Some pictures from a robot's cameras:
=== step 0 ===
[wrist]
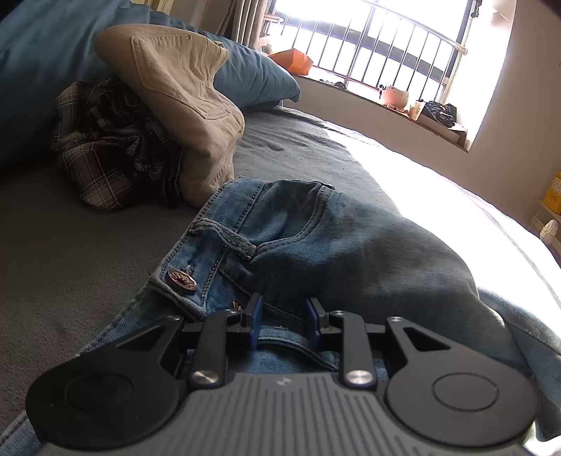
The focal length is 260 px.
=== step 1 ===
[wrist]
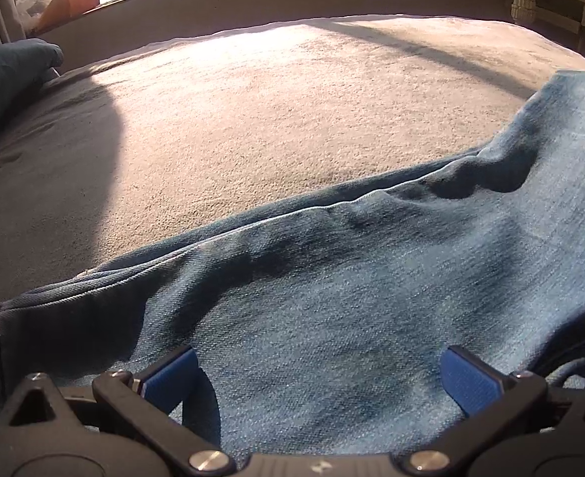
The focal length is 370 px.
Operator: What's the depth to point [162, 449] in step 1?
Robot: 6.2cm.
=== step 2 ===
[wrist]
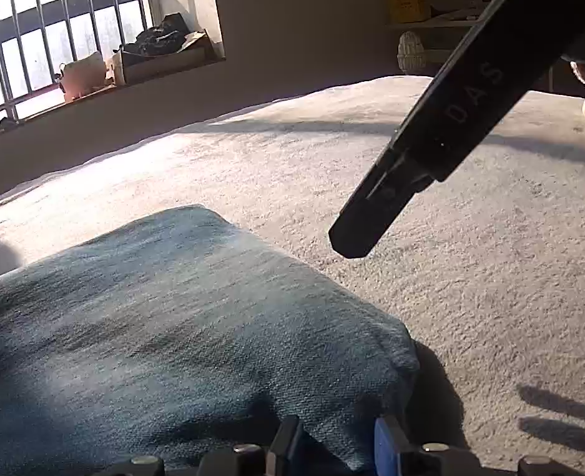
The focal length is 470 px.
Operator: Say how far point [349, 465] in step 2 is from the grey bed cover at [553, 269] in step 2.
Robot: 18.3cm.
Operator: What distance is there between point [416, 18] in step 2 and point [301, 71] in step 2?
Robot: 50.6cm.
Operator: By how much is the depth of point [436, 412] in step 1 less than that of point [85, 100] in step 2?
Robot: 129.5cm.
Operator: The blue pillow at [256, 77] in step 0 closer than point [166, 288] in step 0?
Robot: No.
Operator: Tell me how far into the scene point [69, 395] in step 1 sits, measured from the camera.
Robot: 8.0cm.
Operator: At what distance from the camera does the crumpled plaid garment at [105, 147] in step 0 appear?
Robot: 18.0cm.
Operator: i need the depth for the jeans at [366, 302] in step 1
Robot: 16.0cm.
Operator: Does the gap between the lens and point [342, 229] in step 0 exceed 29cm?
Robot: No.
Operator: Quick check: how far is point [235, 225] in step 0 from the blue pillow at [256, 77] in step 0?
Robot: 46.7cm.
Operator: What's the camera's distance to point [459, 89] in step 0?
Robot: 144.7cm.
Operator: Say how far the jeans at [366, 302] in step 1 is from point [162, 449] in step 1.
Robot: 11.6cm.
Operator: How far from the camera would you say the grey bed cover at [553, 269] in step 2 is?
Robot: 24.5cm.
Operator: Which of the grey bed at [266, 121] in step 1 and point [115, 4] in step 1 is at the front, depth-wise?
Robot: The grey bed at [266, 121] in step 1.
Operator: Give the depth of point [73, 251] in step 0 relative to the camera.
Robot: 14.4cm.
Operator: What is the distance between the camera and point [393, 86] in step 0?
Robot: 151.9cm.
